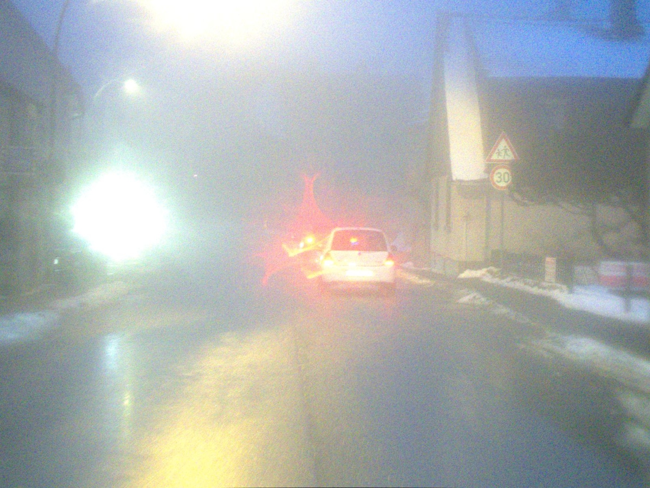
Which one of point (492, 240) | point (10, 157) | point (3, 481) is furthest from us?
point (492, 240)

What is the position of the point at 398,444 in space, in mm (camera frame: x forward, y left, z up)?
(9485, -499, -1358)

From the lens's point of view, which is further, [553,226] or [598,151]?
[553,226]

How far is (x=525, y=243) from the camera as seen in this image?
36.2 metres

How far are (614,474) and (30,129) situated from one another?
1834 centimetres

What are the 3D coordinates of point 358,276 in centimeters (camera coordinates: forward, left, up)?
(2835, -67, -66)

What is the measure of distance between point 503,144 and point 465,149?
3885 millimetres

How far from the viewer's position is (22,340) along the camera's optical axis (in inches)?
668

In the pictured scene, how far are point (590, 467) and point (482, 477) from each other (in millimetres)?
794

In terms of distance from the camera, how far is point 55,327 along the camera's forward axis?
1875cm

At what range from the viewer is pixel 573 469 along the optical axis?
8538mm

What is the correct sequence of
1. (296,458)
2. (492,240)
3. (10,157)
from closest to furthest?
(296,458) < (10,157) < (492,240)

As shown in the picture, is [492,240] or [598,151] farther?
[492,240]

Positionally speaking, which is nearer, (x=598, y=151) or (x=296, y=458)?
(x=296, y=458)

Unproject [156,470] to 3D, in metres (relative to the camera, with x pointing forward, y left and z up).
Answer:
(8.30, 1.00, -1.34)

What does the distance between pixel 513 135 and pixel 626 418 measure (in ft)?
72.7

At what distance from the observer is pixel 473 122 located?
3723cm

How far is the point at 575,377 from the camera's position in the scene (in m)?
13.8

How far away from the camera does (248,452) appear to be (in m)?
9.06

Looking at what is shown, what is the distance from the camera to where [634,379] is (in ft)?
44.6

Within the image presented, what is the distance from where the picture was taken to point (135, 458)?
8674mm

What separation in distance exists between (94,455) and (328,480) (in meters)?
1.58

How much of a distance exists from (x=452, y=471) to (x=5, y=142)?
58.4 feet
